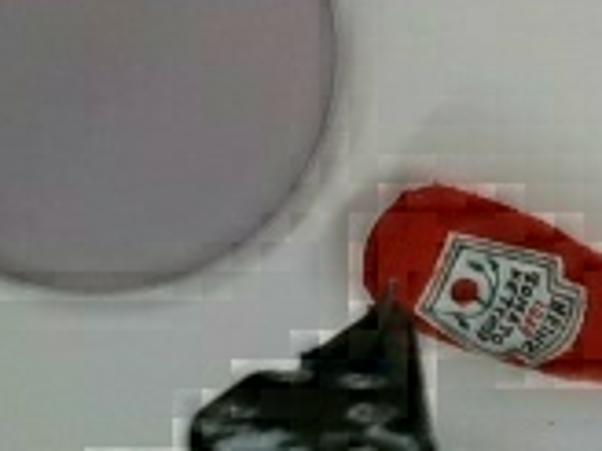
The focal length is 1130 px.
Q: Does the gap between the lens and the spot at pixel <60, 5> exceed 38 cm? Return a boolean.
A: True
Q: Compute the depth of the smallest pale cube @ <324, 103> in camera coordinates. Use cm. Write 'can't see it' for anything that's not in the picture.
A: can't see it
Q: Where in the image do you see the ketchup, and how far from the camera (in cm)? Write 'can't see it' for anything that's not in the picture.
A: <530, 306>, 55.3 cm
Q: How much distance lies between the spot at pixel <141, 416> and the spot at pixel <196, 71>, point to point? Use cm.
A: Approximately 17.7 cm.
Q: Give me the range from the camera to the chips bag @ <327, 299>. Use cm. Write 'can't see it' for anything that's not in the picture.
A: can't see it
